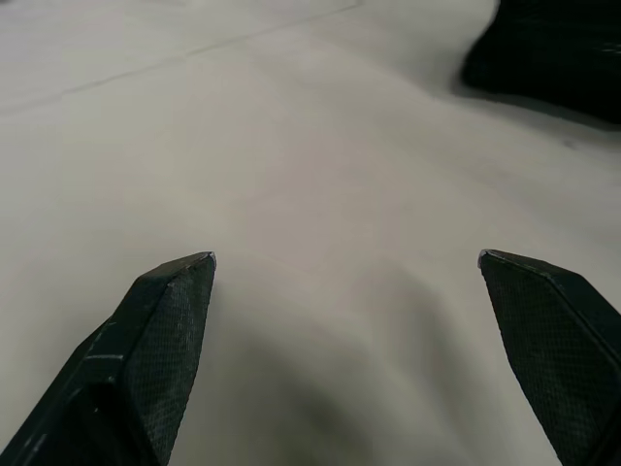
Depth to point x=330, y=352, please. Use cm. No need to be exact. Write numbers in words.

eleven centimetres

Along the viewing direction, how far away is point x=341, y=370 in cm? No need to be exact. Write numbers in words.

eleven centimetres

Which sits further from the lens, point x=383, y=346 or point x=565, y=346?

point x=383, y=346

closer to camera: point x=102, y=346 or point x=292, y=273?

point x=102, y=346

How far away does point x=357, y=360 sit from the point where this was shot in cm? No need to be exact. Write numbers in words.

eleven centimetres

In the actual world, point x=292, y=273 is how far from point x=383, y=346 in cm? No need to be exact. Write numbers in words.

four centimetres

